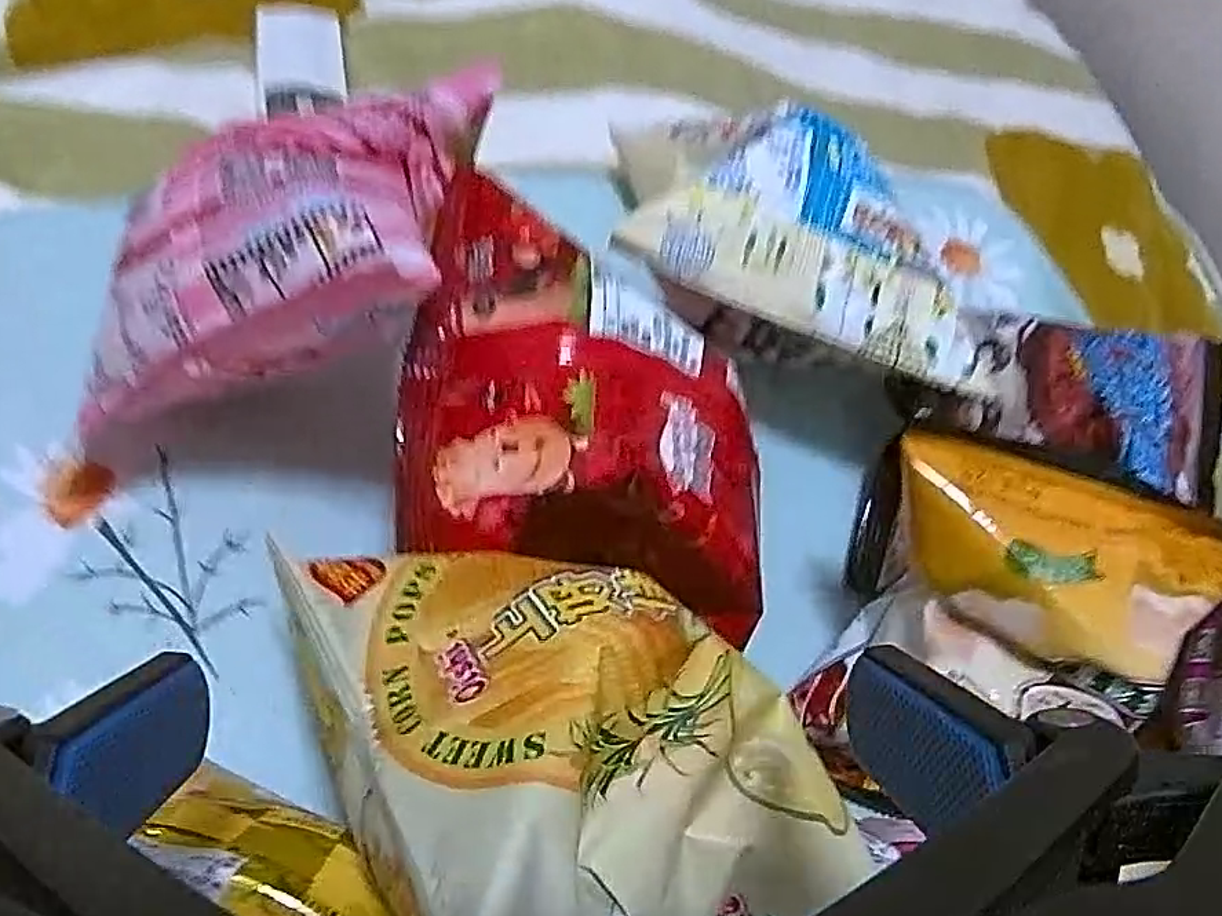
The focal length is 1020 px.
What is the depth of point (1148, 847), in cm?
8.3
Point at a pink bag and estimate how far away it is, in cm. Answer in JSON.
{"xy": [278, 261], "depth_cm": 21.8}
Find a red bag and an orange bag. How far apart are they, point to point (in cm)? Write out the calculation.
Red bag: pixel (582, 467), depth ≈ 19.6 cm
Orange bag: pixel (1050, 564), depth ≈ 21.1 cm
Difference across the image ≈ 11.1 cm
Depth difference = 21.1 − 19.6 = 1.5 cm
Distance = √(difference across the image² + depth difference²) = √(11.1² + 1.5²) = 11.2 cm
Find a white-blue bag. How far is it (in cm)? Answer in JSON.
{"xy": [802, 219], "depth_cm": 28.0}
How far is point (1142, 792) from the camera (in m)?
0.08
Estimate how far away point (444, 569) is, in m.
0.18
